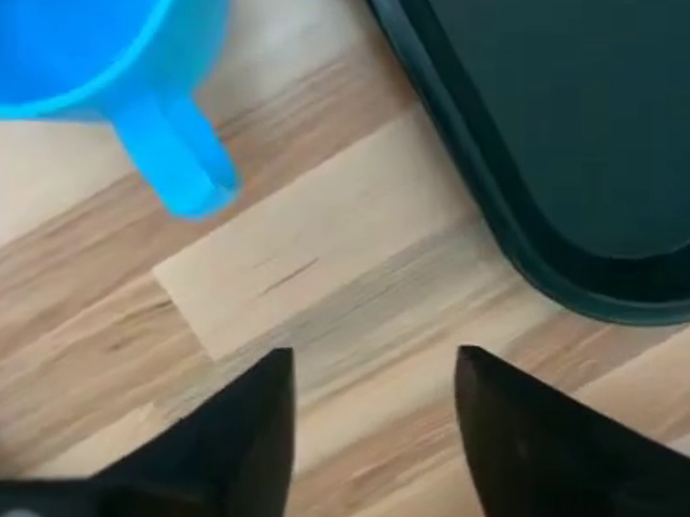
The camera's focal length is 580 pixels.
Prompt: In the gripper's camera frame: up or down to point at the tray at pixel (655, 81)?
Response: Looks like up.

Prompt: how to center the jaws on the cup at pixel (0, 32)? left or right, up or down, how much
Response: Translate 4.7 inches to the left and 2.6 inches up.

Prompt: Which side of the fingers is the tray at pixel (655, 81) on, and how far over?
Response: Approximately 4.3 inches to the right.

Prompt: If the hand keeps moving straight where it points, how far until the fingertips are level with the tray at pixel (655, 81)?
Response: 4.9 inches from the fingertips.

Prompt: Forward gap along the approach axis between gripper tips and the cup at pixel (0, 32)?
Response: Approx. 4.4 inches.

